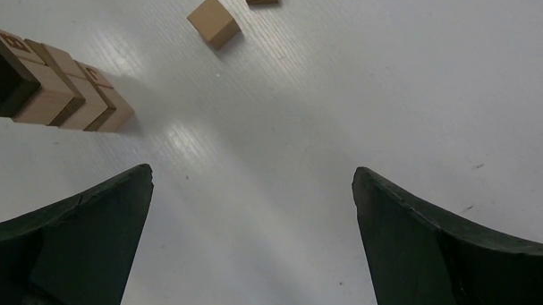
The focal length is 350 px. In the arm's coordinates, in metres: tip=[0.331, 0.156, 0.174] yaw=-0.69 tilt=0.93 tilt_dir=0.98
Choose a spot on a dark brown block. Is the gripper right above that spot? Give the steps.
Dark brown block: pixel (3, 85)
Where the gripper would land: (284, 160)
Offset right in the picture ~ -0.151 m
Offset up in the picture ~ 0.046 m
Picture right, in the arm's axes = (cos(yaw), sin(yaw)) = (cos(-0.69), sin(-0.69)) = (0.771, -0.637)
Picture up, in the arm's axes = (-sin(yaw), cos(yaw)) = (0.637, 0.771)
Move = offset right * picture right + offset up * picture up = -0.151 * (0.771, -0.637) + 0.046 * (0.637, 0.771) = (-0.087, 0.132) m
New position = tip + move = (0.331, 0.156) + (-0.087, 0.132) = (0.244, 0.288) m
Distance to move = sqrt((-0.087)**2 + 0.132**2) = 0.158 m
Lined up (within 0.02 m)? 0.158 >= 0.02, so no
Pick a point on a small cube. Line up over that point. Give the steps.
Small cube: pixel (217, 27)
Where the gripper would land: (284, 160)
Offset right in the picture ~ -0.053 m
Offset up in the picture ~ 0.111 m
Picture right, in the arm's axes = (cos(yaw), sin(yaw)) = (cos(-0.69), sin(-0.69)) = (0.771, -0.637)
Picture up, in the arm's axes = (-sin(yaw), cos(yaw)) = (0.637, 0.771)
Move = offset right * picture right + offset up * picture up = -0.053 * (0.771, -0.637) + 0.111 * (0.637, 0.771) = (0.030, 0.119) m
New position = tip + move = (0.331, 0.156) + (0.030, 0.119) = (0.361, 0.275) m
Distance to move = sqrt(0.030**2 + 0.119**2) = 0.123 m
Lined up to begin with (within 0.02 m)? 0.123 >= 0.02, so no
